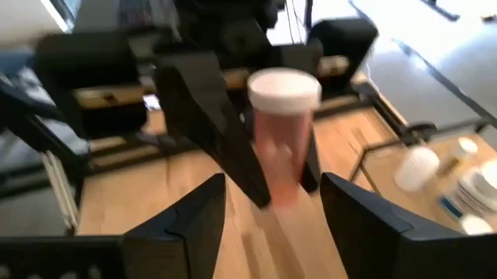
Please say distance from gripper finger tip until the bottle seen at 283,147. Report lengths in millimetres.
About 16 millimetres.

